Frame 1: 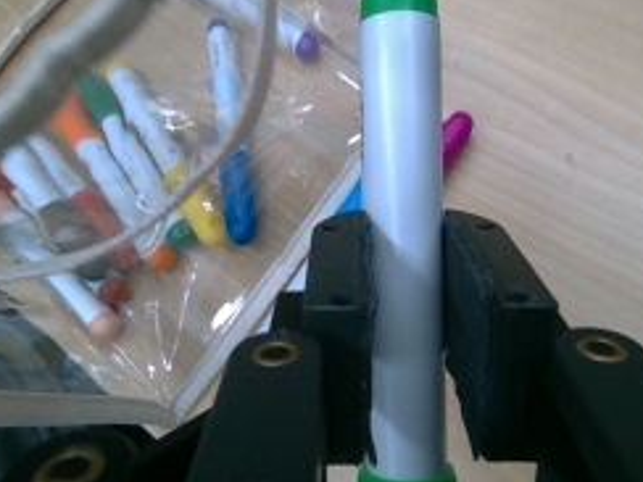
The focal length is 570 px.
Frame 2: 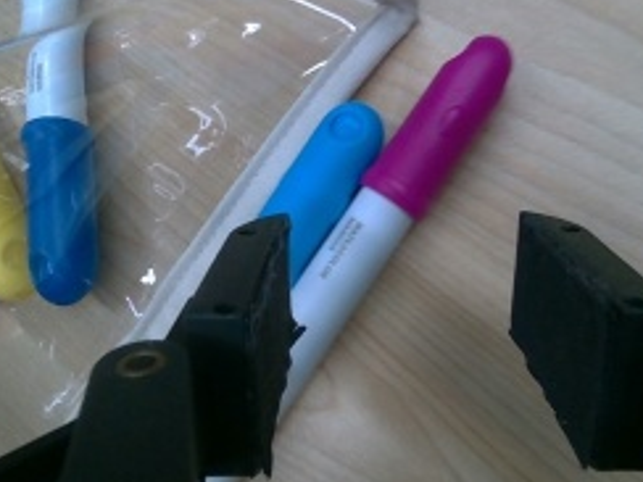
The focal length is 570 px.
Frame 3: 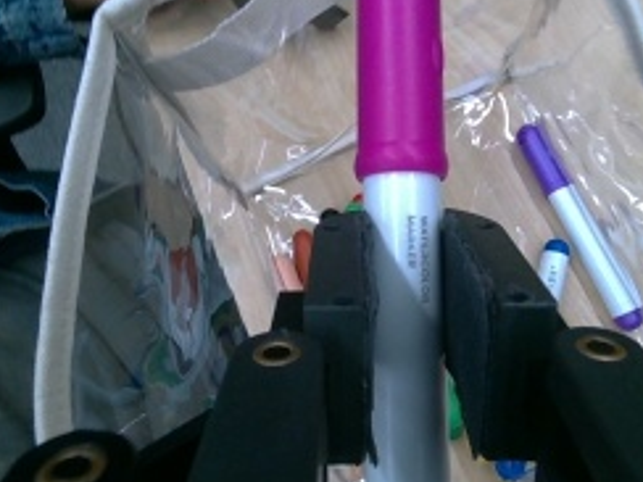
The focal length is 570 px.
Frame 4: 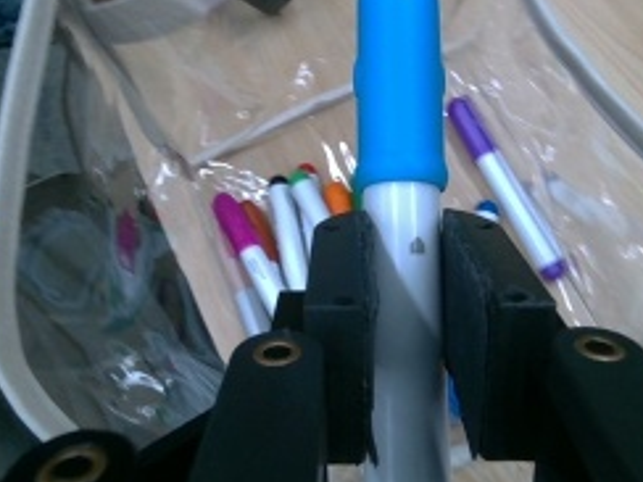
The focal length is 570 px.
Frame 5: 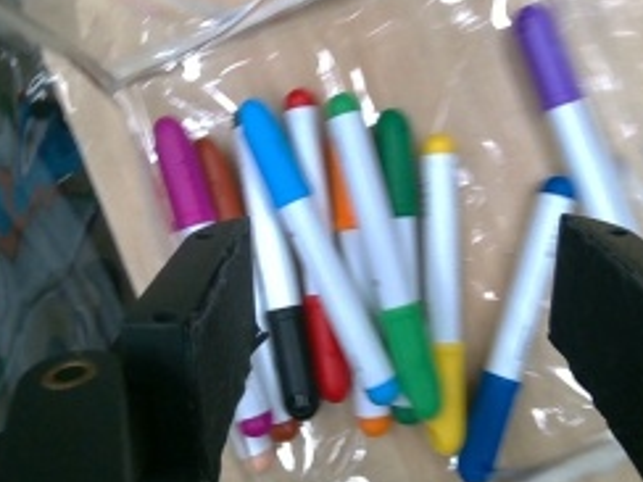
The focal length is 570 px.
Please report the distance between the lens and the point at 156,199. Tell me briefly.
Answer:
Estimated at 26.2 centimetres.
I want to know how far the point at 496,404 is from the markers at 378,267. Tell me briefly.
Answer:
It's about 7.5 centimetres.
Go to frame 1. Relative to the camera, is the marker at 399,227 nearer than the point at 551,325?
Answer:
no
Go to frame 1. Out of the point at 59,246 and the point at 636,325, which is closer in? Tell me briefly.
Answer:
That would be the point at 636,325.
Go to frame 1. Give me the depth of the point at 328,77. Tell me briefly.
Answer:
30.8 centimetres.
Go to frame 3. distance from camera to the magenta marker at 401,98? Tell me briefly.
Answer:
11.1 centimetres or so.
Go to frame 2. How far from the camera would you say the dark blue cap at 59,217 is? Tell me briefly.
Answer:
It's roughly 14.6 centimetres from the lens.
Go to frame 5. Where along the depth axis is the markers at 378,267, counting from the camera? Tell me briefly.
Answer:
The markers at 378,267 sits about 24.1 centimetres away.
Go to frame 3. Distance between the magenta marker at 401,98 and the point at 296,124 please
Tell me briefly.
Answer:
I get 28.0 centimetres.
